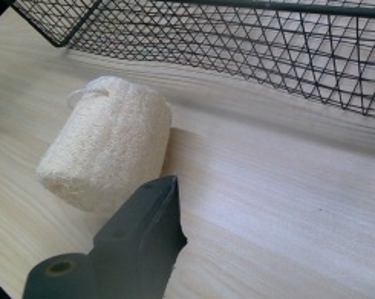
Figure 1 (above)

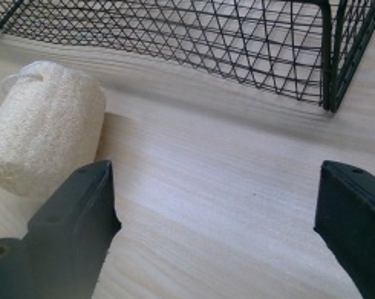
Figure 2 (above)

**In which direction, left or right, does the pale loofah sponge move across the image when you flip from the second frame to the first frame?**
right

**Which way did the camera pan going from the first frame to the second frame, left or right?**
right

